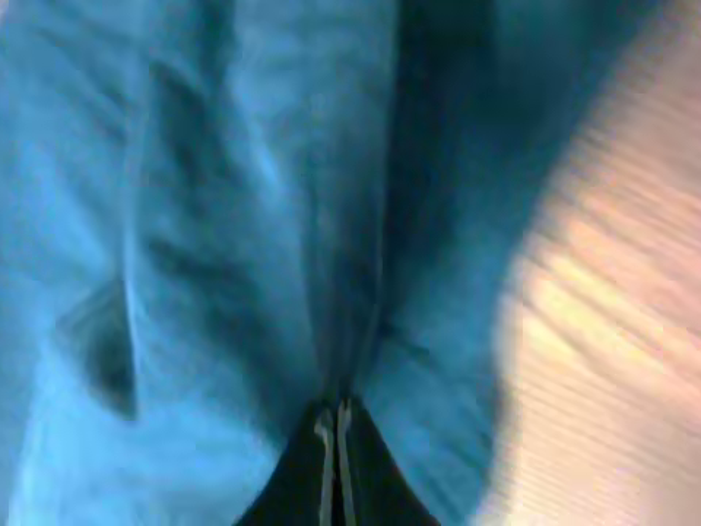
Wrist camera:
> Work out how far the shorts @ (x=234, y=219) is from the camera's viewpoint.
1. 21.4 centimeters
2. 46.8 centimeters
1. 21.4 centimeters
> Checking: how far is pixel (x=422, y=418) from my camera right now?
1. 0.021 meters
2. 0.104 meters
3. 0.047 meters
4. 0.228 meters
4. 0.228 meters
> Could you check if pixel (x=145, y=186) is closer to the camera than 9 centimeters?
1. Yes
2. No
2. No
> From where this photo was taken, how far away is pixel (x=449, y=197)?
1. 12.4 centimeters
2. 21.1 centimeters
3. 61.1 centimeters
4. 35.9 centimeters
2. 21.1 centimeters
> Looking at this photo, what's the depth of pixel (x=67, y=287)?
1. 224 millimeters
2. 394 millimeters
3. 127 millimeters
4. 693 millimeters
1. 224 millimeters
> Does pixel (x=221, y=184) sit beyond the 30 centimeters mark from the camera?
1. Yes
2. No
2. No
